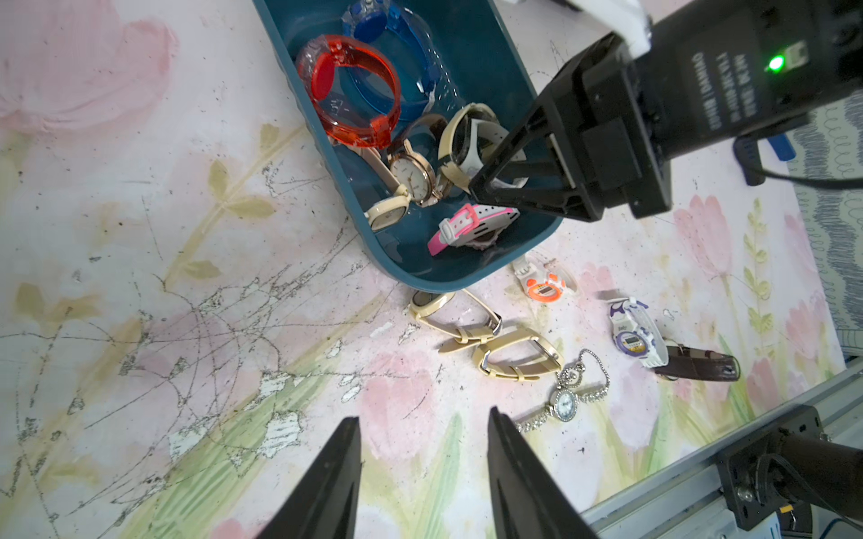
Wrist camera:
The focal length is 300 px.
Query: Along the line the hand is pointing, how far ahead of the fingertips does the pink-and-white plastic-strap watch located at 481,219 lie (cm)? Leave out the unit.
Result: 15.2
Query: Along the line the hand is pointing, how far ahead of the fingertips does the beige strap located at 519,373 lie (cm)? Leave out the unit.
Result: 11.9
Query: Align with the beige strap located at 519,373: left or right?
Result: right
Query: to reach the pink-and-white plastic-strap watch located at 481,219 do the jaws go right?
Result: yes
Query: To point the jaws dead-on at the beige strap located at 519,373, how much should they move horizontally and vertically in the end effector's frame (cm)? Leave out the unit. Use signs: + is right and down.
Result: 7.7, 9.8
